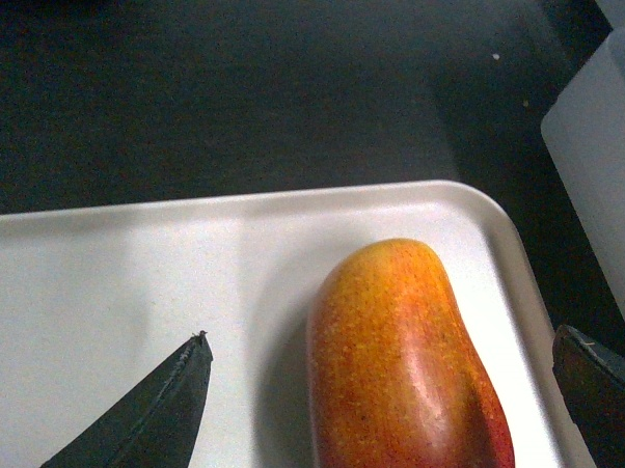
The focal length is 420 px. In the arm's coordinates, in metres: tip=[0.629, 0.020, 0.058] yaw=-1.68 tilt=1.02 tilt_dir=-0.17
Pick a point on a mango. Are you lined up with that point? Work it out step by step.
Mango: at (405, 375)
Spot straight below the gripper: (370, 368)
Gap right in the picture ≈ 0.009 m
Gap up in the picture ≈ -0.002 m
Picture right, in the arm's axes = (cos(yaw), sin(yaw)) = (cos(-1.68), sin(-1.68)) = (-0.109, -0.994)
Picture up, in the arm's axes = (-sin(yaw), cos(yaw)) = (0.994, -0.109)
Move = gap right × picture right + gap up × picture up = 0.009 × (-0.109, -0.994) + (-0.002) × (0.994, -0.109) = (-0.003, -0.009) m
Goal = tip + move = (0.629, 0.020) + (-0.003, -0.009) = (0.626, 0.011) m
Distance to move = √((-0.003)² + (-0.009)²) = 0.009 m
Lined up (within 0.02 m)? 0.009 < 0.02, so yes
